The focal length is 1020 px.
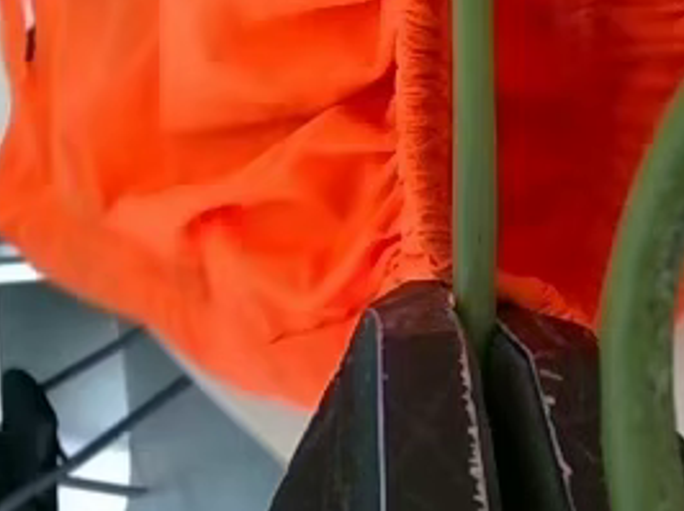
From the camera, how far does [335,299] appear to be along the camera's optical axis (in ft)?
0.506

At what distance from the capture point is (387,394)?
68 mm

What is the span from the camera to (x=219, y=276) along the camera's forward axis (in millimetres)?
184

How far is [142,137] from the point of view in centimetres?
23.9

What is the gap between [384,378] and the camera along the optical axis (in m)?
0.070

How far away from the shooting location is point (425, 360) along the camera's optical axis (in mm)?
72

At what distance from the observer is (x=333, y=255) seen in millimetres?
156

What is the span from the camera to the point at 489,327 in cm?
8.1

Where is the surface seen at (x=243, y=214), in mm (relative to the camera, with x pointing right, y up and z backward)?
(-17, 7, -176)

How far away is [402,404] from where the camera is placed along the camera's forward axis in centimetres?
6.7

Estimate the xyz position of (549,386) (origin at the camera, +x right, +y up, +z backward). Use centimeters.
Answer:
(1.4, -0.9, -6.8)
